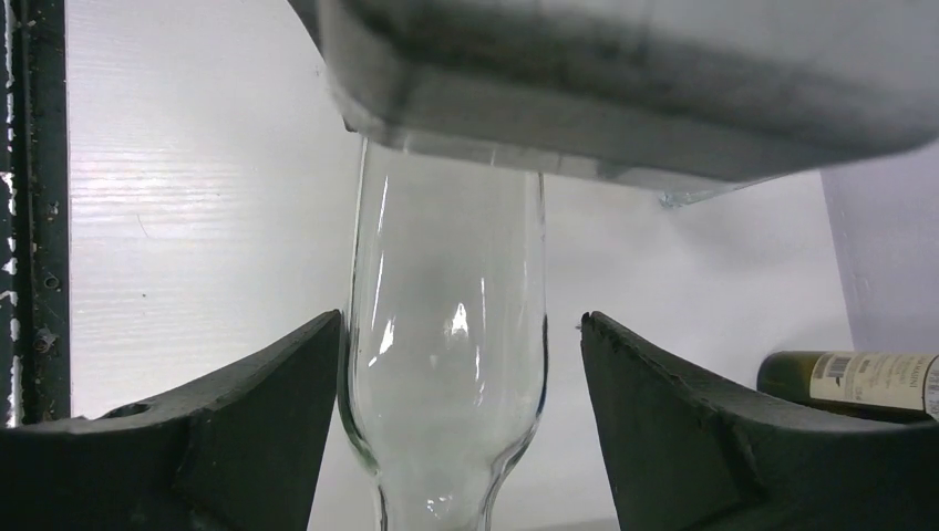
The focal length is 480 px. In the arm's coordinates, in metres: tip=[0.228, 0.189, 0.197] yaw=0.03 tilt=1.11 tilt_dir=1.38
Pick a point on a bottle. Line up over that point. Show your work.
Bottle: at (875, 386)
Going straight down, the gripper lands at: (350, 338)
Gap right in the picture ≈ 0.385 m
Gap up in the picture ≈ -0.036 m
Picture right, in the arm's axes = (cos(yaw), sin(yaw)) = (cos(0.03), sin(0.03)) = (1.000, 0.030)
Picture up, in the arm's axes = (-sin(yaw), cos(yaw)) = (-0.030, 1.000)
Move = gap right · picture right + gap up · picture up = 0.385 · (1.000, 0.030) + (-0.036) · (-0.030, 1.000) = (0.386, -0.024) m
Goal = tip + move = (0.228, 0.189) + (0.386, -0.024) = (0.614, 0.165) m
Distance to move = √(0.386² + (-0.024)²) = 0.387 m
Lined up to begin with (within 0.02 m)? 0.387 ≥ 0.02, so no
